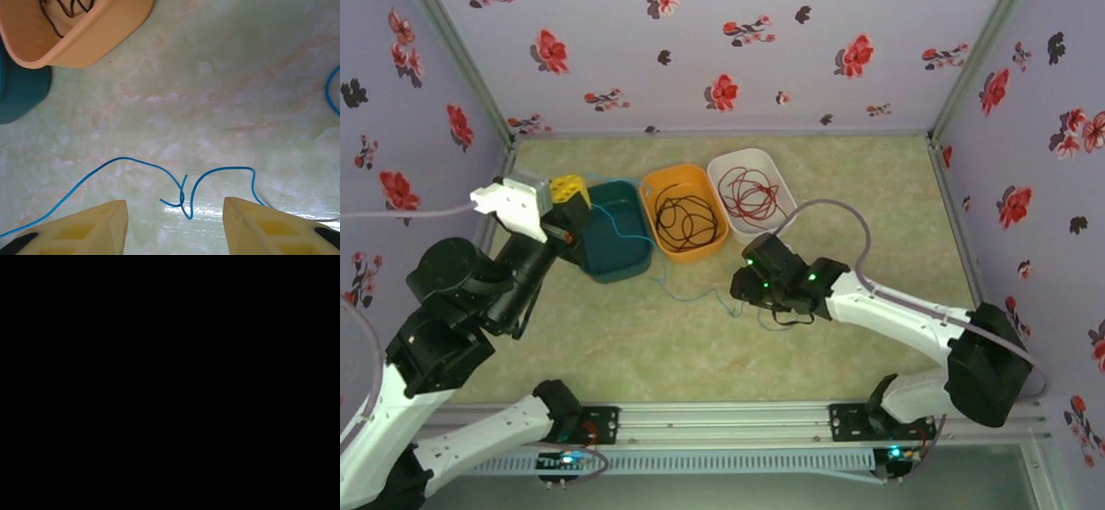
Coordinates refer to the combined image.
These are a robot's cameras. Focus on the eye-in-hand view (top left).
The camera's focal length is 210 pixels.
Query: Give me the direct distance from point (201, 149) to point (87, 194).
Options: 164 millimeters | 284 millimeters
Result: 164 millimeters
Query: How far does point (76, 208) lie from the point of view of this shot?
Options: 69 millimeters | 137 millimeters | 537 millimeters | 271 millimeters
Result: 271 millimeters
Query: Compare the depth of point (303, 118) and point (226, 95). Which is farther?
Options: point (226, 95) | point (303, 118)
Result: point (226, 95)
Query: Which has the lower depth value, point (201, 149) or point (80, 197)?
Options: point (80, 197) | point (201, 149)
Result: point (201, 149)
Query: Estimate the distance between the camera and point (93, 202).
Options: 80 millimeters | 257 millimeters | 143 millimeters | 462 millimeters
Result: 257 millimeters
